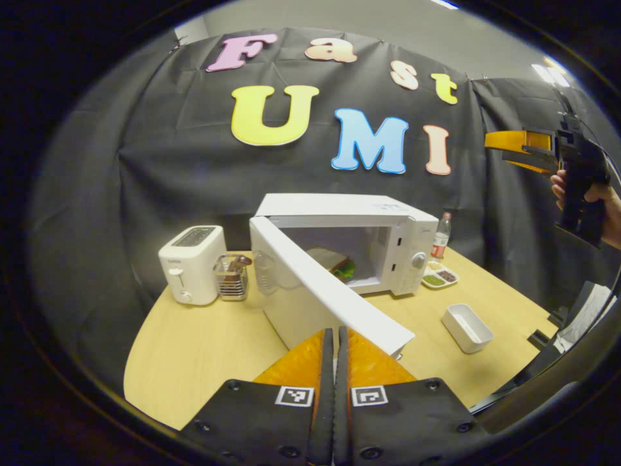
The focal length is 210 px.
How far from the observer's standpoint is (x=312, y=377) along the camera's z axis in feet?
0.259

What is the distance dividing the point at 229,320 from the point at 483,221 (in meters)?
1.443

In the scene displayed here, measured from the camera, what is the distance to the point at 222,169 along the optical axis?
0.725m

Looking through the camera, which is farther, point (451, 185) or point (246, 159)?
point (451, 185)

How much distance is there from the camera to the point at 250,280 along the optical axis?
64.4 centimetres

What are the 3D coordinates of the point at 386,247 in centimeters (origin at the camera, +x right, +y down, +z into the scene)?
(20.7, 4.5, 53.7)

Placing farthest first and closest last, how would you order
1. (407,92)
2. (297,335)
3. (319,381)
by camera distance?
1. (407,92)
2. (297,335)
3. (319,381)

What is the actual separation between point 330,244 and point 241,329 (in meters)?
0.416

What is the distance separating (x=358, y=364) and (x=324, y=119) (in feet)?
2.979

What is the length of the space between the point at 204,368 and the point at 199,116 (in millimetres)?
944

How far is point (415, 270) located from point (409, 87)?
1.057m

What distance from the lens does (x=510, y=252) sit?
0.761m

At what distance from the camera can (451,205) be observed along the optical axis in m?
0.959

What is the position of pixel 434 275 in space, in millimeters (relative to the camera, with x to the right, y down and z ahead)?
(457, 180, 654)

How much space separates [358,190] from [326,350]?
0.850 m

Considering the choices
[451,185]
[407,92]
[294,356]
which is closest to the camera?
[294,356]

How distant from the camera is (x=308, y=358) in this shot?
9.7cm

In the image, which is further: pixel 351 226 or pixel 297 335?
pixel 351 226

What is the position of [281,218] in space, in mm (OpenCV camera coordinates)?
(-63, -36, 443)

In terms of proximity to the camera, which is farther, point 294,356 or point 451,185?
point 451,185

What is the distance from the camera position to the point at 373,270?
622 millimetres

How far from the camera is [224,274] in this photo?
0.515 meters

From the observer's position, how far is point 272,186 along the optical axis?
2.609 ft
